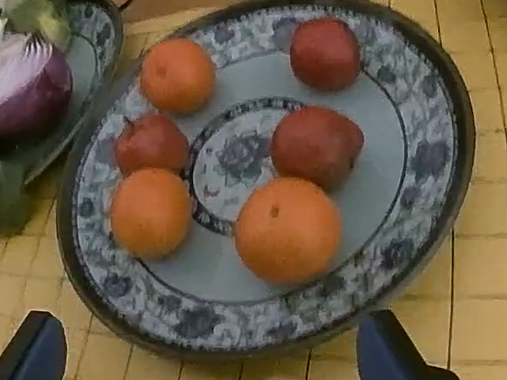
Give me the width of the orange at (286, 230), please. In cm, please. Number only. 3.3
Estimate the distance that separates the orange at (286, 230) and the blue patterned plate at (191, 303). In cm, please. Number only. 5.2
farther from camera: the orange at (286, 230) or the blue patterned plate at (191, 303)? blue patterned plate
